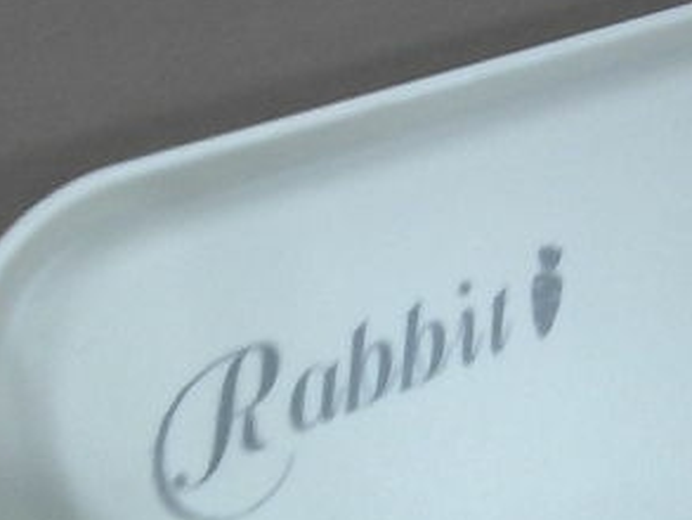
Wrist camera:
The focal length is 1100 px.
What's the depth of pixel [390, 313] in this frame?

20.3cm

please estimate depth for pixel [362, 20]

20.3cm

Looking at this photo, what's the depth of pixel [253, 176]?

19.2cm

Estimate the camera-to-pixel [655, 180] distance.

22.7cm

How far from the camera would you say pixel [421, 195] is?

20.6cm

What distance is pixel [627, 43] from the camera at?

21.4cm

